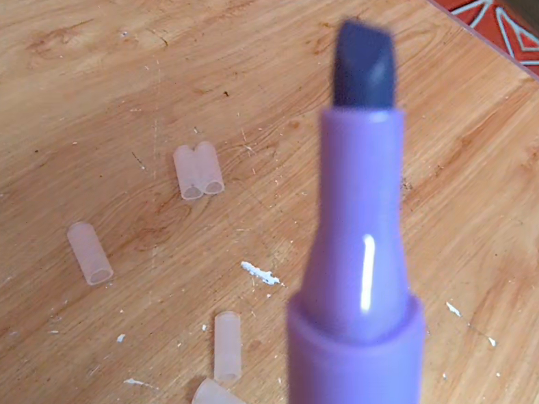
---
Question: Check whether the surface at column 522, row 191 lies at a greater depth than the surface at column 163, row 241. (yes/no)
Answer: Yes

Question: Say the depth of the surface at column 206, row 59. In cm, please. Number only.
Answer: 42.8

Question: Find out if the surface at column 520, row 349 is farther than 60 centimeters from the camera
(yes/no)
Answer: No

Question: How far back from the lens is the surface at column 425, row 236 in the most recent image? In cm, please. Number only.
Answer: 34.6

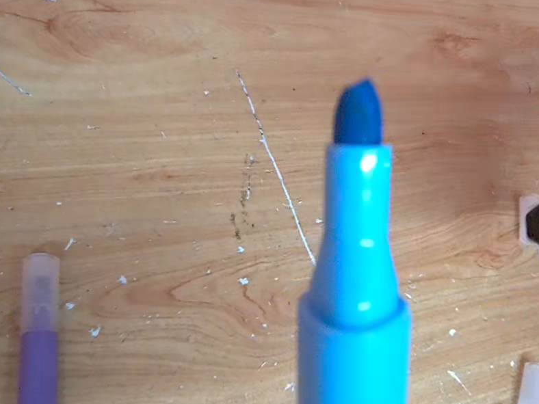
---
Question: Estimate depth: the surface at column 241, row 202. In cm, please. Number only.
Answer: 29.6

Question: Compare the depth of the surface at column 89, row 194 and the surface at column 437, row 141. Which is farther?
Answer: surface at column 437, row 141

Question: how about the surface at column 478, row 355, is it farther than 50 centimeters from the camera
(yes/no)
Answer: No

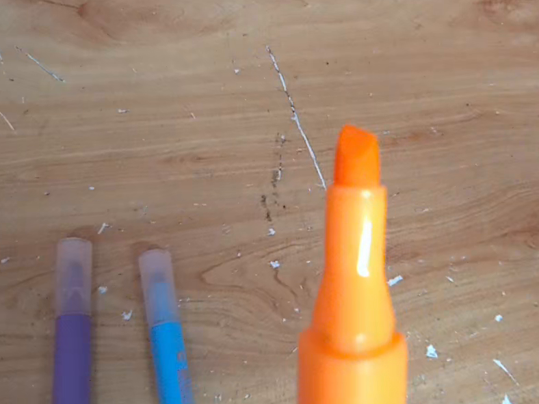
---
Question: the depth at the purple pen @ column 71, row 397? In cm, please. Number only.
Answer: 21.8

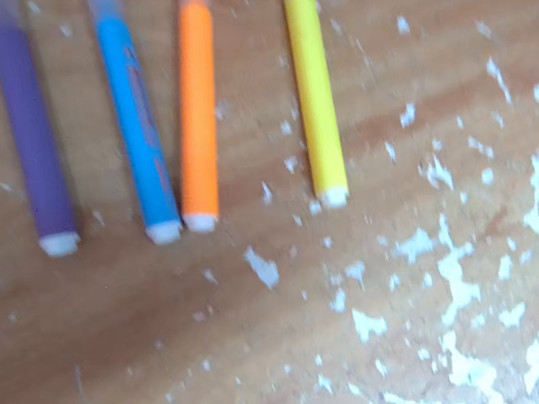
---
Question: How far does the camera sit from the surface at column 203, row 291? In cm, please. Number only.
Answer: 22.0

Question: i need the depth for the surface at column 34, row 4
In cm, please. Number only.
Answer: 24.3

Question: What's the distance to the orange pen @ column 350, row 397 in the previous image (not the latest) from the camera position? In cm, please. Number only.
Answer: 5.5

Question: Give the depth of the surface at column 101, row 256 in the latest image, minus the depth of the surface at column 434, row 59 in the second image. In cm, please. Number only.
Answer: -17.2

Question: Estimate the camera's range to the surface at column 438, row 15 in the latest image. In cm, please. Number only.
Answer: 23.6

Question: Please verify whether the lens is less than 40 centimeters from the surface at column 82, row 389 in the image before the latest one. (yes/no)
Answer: Yes

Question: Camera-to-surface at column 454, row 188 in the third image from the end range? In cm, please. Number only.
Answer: 33.8

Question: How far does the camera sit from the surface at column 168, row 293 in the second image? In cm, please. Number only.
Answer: 26.2

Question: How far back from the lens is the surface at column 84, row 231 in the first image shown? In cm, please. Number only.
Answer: 31.4

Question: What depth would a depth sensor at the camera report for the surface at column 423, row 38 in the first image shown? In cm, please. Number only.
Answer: 48.9

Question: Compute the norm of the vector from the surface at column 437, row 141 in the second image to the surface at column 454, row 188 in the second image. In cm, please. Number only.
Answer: 4.0

